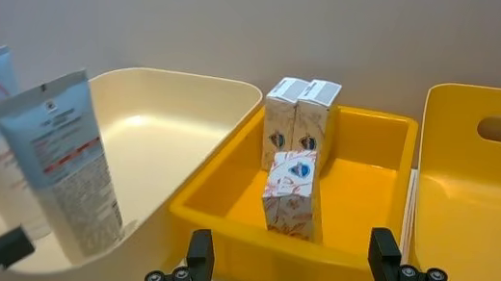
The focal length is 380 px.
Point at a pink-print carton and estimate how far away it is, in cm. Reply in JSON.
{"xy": [291, 199], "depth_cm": 26.7}
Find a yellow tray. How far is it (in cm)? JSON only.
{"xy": [326, 276], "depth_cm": 27.7}
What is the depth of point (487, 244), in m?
0.372
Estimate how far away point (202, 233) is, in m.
0.167
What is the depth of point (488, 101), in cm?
39.5
